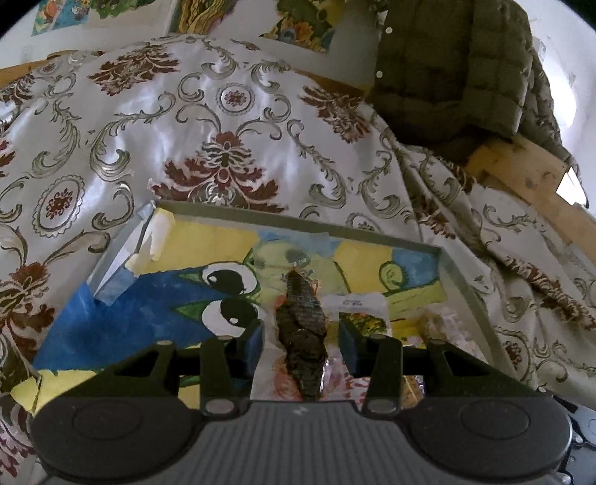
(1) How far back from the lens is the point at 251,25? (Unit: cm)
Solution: about 62.0 cm
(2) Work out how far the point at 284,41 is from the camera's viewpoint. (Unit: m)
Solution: about 0.687 m
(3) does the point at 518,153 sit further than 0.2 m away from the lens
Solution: yes
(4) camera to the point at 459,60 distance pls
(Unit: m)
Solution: about 0.438 m
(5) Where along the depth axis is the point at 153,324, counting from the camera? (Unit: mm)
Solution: about 183 mm
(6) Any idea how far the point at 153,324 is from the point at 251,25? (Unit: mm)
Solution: about 888 mm
